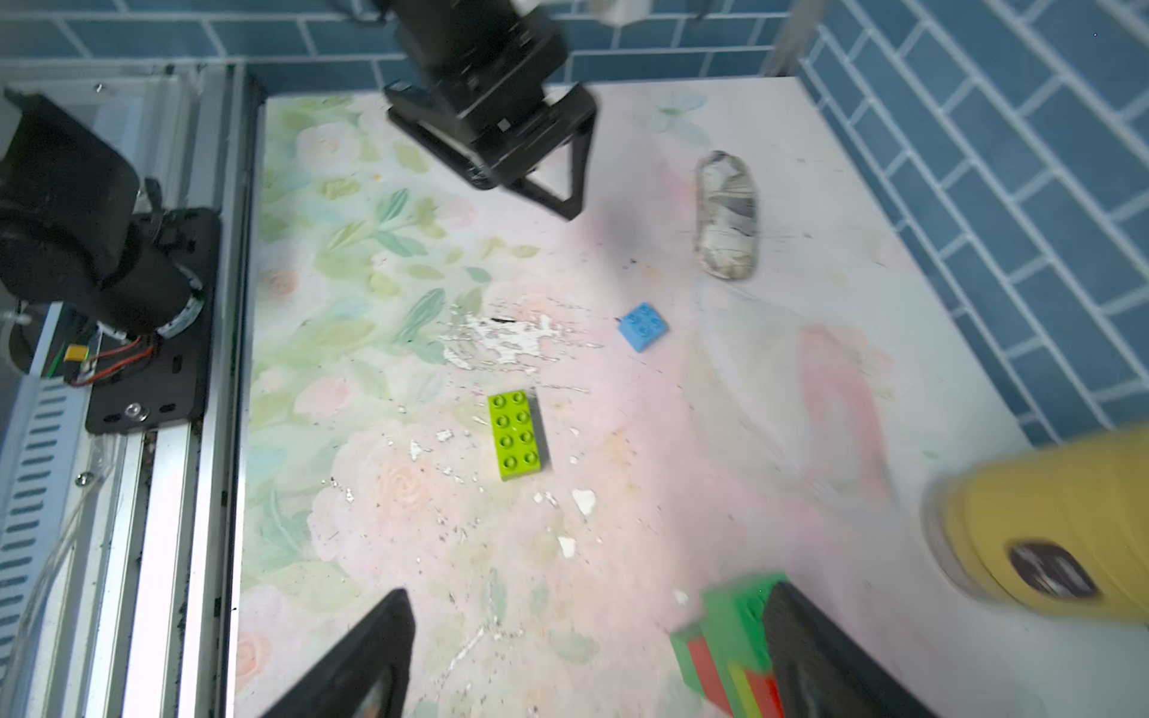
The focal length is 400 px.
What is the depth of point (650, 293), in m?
0.429
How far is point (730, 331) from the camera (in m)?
0.424
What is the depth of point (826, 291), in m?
0.465
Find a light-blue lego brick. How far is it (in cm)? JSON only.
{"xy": [640, 325], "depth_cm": 39.0}
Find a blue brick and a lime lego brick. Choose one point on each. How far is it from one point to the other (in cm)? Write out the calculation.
Blue brick: pixel (939, 153), depth ≈ 46.8 cm
Lime lego brick: pixel (512, 425), depth ≈ 33.5 cm
Gap across the image ≈ 54.9 cm
Depth gap = 46.8 − 33.5 = 13.3 cm
Straight-line distance = √(gap across the image² + depth gap²) = √(54.9² + 13.3²) = 56.5 cm
